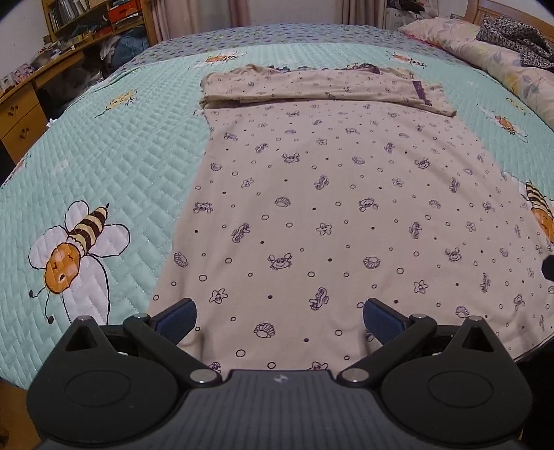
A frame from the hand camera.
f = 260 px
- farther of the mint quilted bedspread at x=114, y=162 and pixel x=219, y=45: pixel x=219, y=45
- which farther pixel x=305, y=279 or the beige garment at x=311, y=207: beige garment at x=311, y=207
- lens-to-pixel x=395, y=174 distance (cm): 25.9
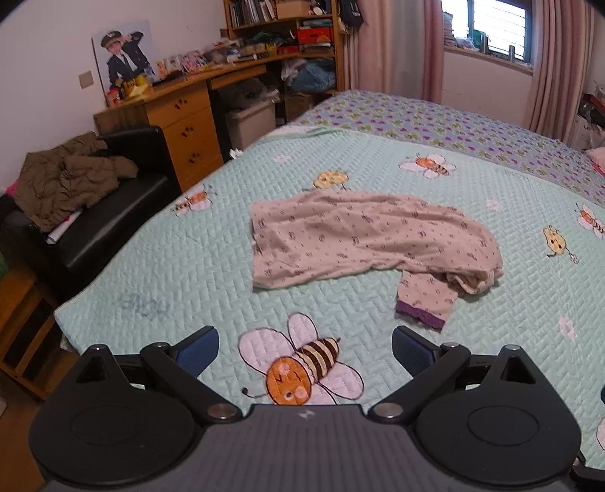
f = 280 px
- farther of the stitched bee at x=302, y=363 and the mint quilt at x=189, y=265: mint quilt
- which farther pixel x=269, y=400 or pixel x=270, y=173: pixel x=270, y=173
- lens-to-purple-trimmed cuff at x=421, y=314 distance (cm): 40.9
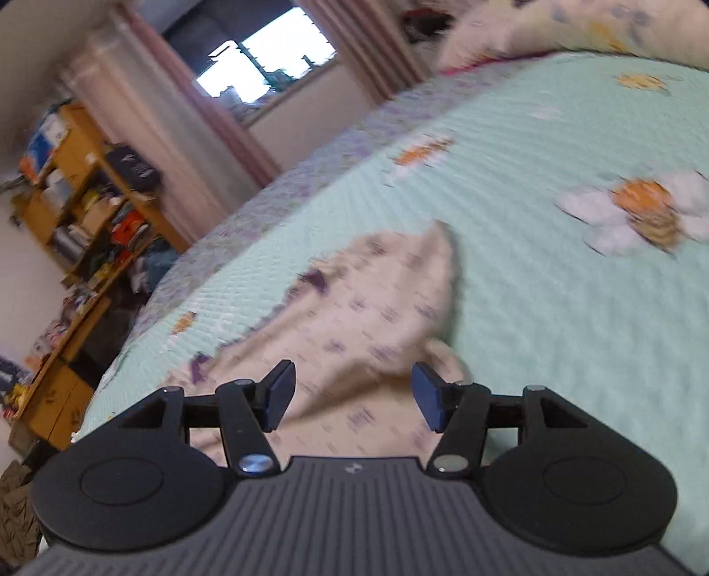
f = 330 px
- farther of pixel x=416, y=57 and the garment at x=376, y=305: pixel x=416, y=57
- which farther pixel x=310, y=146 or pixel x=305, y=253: pixel x=310, y=146
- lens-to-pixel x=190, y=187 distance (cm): 210.8
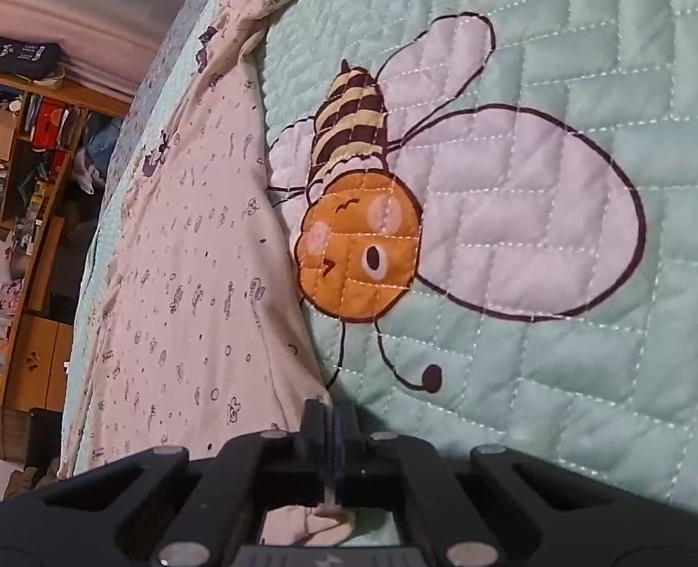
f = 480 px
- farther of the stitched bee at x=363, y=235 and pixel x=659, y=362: stitched bee at x=363, y=235
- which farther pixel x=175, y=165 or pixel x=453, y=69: pixel x=175, y=165
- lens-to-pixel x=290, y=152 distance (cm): 24.2
